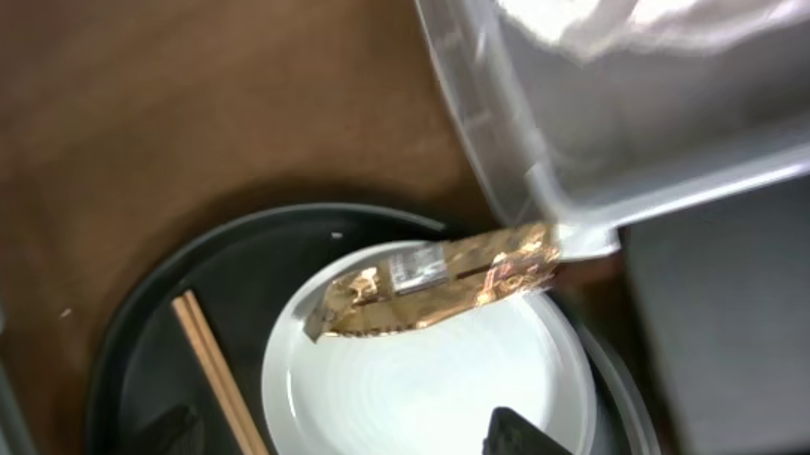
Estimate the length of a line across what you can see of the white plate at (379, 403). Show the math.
True size: about 19.6 cm
Edge pixels: (263, 381), (591, 381)
Size in pixels = 591 - 263 = 328 px
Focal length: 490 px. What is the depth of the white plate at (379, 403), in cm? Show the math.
Distance from the camera = focal length * true size / size in pixels = 490 * 19.6 / 328 = 29.3 cm
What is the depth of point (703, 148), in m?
0.247
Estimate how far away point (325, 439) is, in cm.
31.5
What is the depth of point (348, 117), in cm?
29.2
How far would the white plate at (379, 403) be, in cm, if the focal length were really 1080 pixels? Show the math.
Distance from the camera = focal length * true size / size in pixels = 1080 * 19.6 / 328 = 64.5 cm
